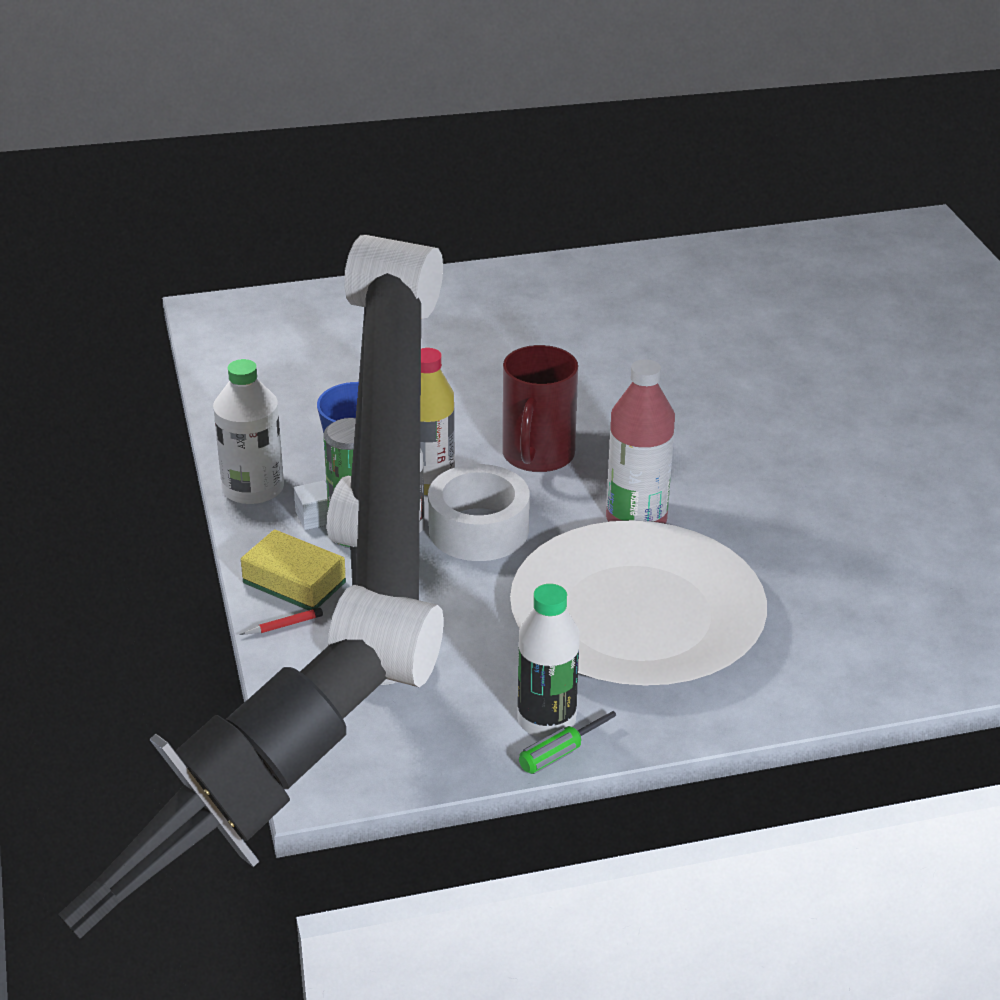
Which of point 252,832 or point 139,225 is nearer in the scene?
point 252,832

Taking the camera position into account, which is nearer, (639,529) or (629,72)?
(639,529)

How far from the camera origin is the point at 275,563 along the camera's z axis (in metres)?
1.85

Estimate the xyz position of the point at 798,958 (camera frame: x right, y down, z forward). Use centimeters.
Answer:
(23.3, 35.7, 143.7)

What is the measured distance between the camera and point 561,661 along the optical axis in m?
1.65

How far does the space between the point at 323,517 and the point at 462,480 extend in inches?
5.99

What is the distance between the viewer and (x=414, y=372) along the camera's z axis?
59.56 inches

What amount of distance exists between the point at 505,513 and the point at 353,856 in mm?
997

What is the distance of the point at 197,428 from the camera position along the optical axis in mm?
2101

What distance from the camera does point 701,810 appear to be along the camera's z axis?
280.2cm

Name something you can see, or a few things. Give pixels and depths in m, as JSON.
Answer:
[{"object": "plate", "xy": [648, 600], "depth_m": 1.855}, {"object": "bottle", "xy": [248, 437], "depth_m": 1.936}]

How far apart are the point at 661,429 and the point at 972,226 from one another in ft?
8.73

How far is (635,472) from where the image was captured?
6.235 feet

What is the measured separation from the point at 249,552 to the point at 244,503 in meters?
0.13

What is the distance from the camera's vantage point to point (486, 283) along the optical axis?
2.37 meters

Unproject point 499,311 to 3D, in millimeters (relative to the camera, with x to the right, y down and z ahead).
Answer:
(-1, -236, 2313)

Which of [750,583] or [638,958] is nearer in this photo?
[638,958]

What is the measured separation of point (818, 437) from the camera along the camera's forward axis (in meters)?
2.10
